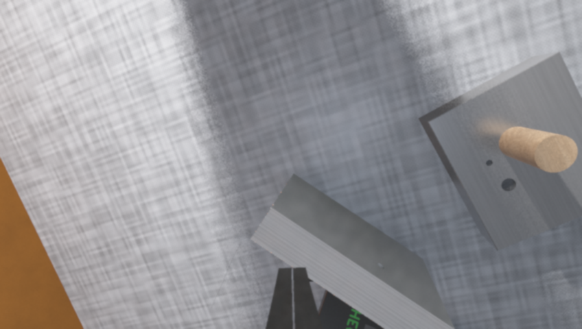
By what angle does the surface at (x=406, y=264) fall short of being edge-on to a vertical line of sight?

0 degrees

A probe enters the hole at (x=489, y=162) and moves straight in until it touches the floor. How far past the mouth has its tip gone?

0.7 centimetres

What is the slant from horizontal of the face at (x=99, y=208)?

0 degrees

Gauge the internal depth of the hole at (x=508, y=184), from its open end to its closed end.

1.4 centimetres

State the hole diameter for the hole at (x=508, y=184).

0.9 centimetres

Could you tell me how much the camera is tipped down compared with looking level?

74 degrees

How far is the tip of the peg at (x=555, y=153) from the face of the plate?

4.2 centimetres

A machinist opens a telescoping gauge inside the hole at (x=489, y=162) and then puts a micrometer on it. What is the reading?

0.4 centimetres

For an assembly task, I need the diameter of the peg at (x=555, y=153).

2.0 centimetres

